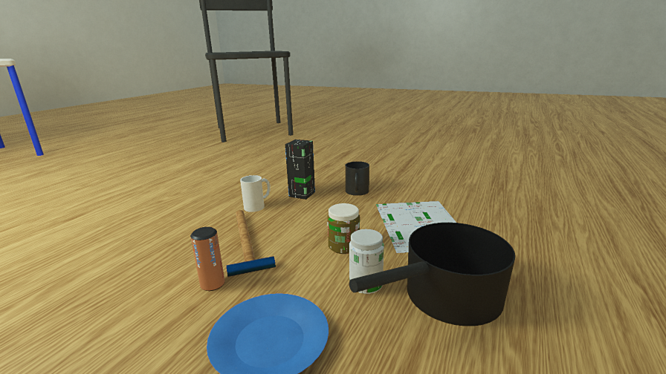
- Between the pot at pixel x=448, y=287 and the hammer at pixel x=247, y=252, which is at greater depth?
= hammer
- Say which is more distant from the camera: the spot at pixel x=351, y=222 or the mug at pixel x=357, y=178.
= mug at pixel x=357, y=178
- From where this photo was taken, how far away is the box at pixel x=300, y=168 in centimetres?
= 119.0
